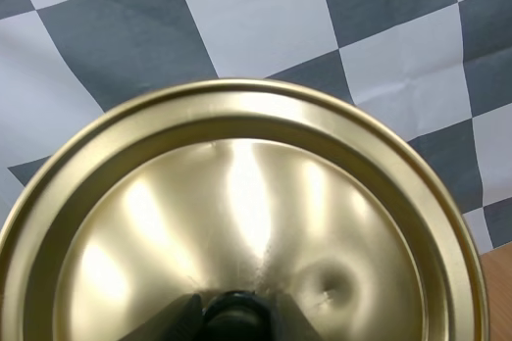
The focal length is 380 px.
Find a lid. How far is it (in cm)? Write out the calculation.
Location: (210, 188)
Edges: (5, 225), (480, 273)
Span in the image = √((480 − 5)² + (273 − 225)²) = 477 px
True span ≈ 17.6 cm
Distance from the camera = focal length × true span / span in the image = 380 × 17.6 / 477 = 14.0 cm
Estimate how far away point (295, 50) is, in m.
0.48
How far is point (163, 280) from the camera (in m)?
0.15
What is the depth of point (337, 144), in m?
0.15
